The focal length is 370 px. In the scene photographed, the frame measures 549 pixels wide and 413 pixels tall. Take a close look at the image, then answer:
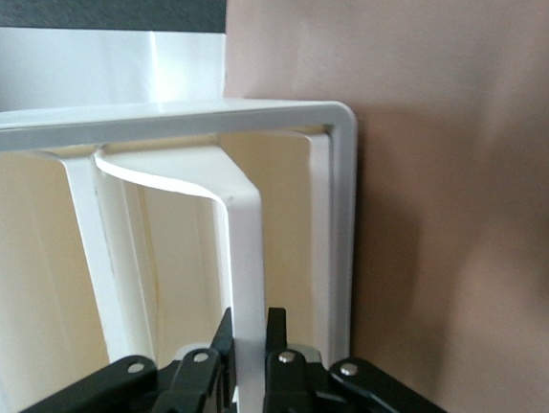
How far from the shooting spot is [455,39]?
15.1cm

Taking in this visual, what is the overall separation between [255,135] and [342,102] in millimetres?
68

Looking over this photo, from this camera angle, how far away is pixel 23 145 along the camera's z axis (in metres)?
0.17

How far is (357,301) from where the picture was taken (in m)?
0.26

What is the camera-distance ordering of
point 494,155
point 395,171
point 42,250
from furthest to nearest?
1. point 42,250
2. point 395,171
3. point 494,155

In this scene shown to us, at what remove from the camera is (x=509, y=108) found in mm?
130

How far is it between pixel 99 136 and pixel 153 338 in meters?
0.16

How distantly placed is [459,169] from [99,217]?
0.18 meters

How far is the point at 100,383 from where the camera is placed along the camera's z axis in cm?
10.3

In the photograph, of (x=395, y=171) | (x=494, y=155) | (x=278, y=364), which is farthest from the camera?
(x=395, y=171)

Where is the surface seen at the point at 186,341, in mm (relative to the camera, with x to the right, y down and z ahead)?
(-84, 129, 356)

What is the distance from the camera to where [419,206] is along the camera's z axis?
0.18 meters

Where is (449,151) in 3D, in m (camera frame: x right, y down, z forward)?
(0.077, -0.024, 0.161)

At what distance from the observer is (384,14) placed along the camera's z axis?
195 millimetres

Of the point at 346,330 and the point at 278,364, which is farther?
the point at 346,330

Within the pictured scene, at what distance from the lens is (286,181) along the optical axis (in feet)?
0.80

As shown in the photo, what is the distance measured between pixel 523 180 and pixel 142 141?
169mm

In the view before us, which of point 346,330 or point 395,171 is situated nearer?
point 395,171

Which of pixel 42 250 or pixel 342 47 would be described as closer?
pixel 342 47

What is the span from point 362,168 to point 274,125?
65 mm

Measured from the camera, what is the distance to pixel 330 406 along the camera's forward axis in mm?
109

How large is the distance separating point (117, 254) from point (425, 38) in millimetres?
195

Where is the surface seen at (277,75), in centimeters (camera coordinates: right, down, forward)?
(0.3, -13.3, 37.5)
